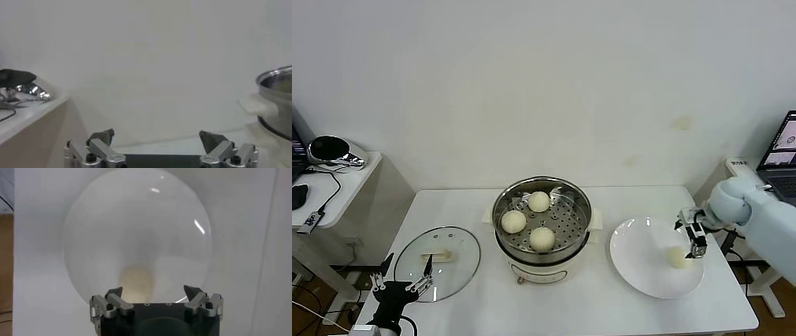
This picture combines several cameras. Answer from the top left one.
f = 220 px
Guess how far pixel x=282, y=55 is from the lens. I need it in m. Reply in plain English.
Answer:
The camera sees pixel x=282, y=55 at a depth of 0.652 m.
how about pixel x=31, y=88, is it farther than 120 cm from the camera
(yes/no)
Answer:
no
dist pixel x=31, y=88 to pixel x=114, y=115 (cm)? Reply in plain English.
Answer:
From pixel x=31, y=88 to pixel x=114, y=115 it is 26.3 cm.
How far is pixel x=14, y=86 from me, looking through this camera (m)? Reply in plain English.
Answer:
Pixel x=14, y=86 has a depth from the camera of 0.637 m.
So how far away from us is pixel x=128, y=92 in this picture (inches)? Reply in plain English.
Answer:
Relative to the camera, pixel x=128, y=92 sits at a depth of 27.9 in.
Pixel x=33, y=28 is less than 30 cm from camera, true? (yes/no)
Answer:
no
